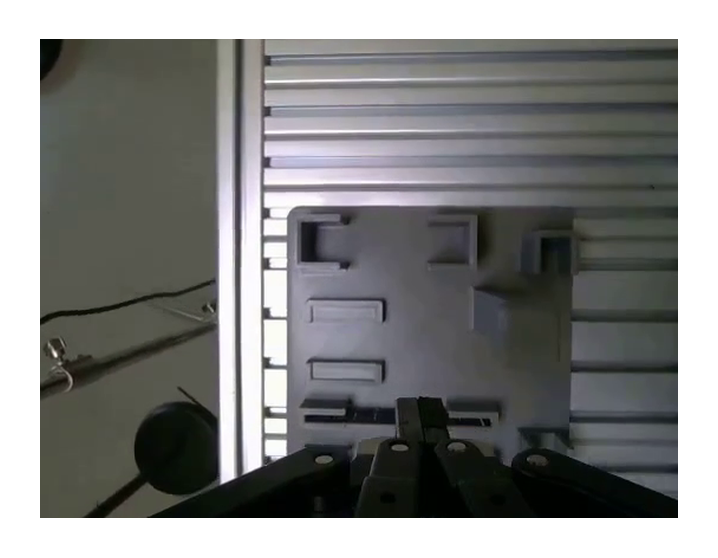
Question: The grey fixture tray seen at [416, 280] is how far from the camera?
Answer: Estimated at 35.3 centimeters.

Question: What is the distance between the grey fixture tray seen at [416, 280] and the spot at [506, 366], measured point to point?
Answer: I get 9.4 centimeters.

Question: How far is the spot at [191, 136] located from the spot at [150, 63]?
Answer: 21.3 centimeters

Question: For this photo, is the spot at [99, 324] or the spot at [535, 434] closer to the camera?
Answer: The spot at [535, 434] is closer to the camera.

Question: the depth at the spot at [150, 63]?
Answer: 118.0 centimeters or so.

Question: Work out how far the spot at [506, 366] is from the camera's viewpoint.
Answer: I'd estimate 35.1 centimeters.

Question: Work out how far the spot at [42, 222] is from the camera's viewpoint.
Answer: Maybe 122.8 centimeters.

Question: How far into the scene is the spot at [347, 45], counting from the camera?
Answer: The camera is 35.8 centimeters from the spot at [347, 45].

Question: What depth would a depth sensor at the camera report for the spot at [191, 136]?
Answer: I'd say 117.9 centimeters.

